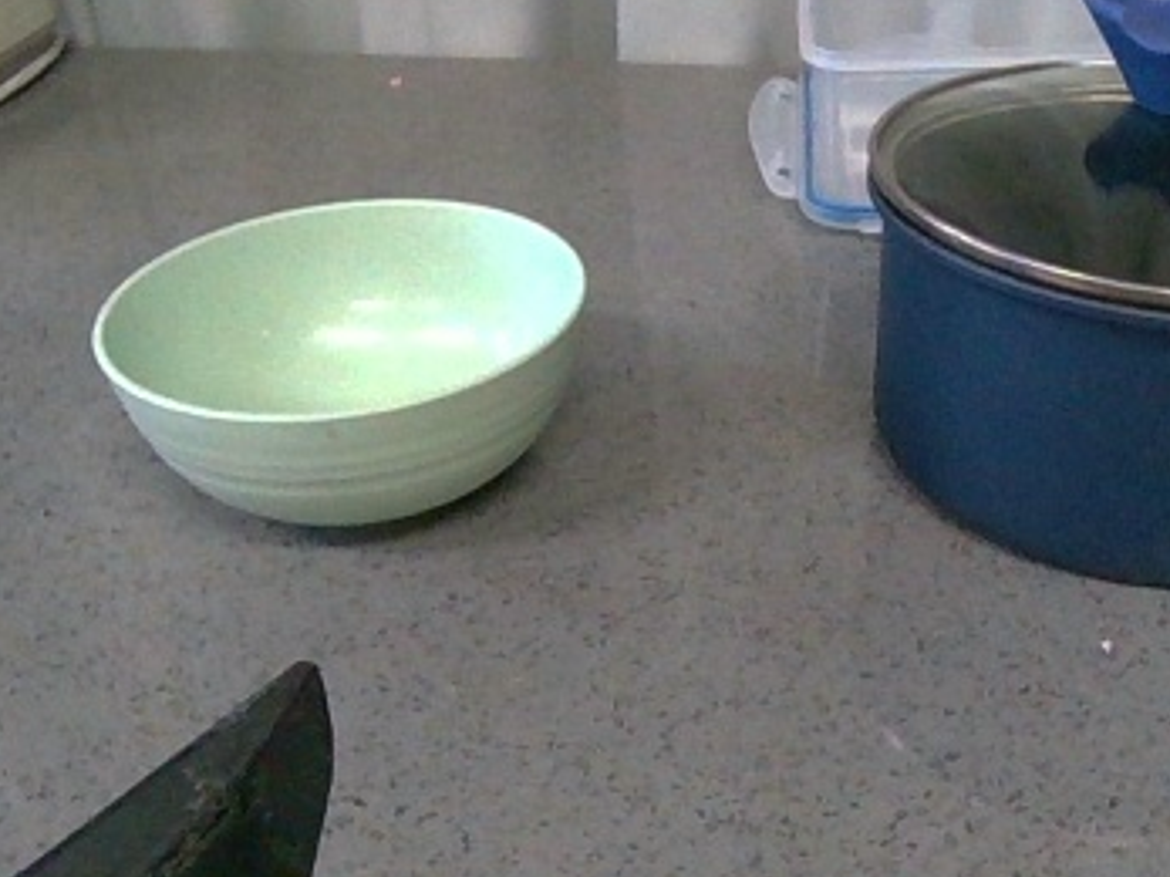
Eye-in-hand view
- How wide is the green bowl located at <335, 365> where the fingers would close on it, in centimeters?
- It measures about 12 centimeters.
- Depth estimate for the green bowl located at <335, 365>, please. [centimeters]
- Maybe 43 centimeters.
